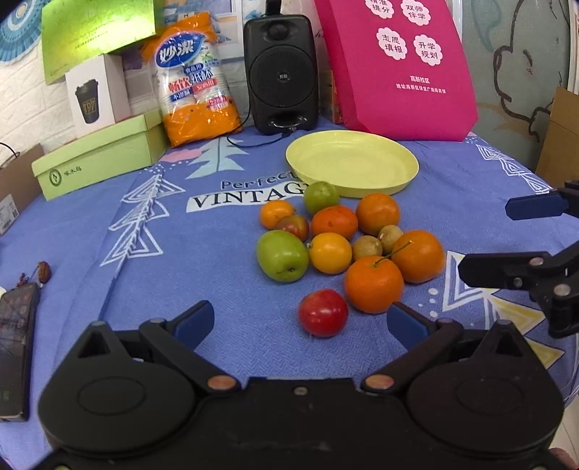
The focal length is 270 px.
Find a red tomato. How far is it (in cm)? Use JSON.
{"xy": [323, 313], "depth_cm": 16.1}
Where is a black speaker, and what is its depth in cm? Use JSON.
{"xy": [280, 68], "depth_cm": 40.5}
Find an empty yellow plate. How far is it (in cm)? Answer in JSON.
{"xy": [352, 162], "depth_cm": 37.7}
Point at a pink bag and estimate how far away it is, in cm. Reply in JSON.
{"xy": [398, 64], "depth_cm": 39.0}
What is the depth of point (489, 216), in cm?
26.7
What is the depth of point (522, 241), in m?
0.220
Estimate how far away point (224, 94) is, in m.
0.452
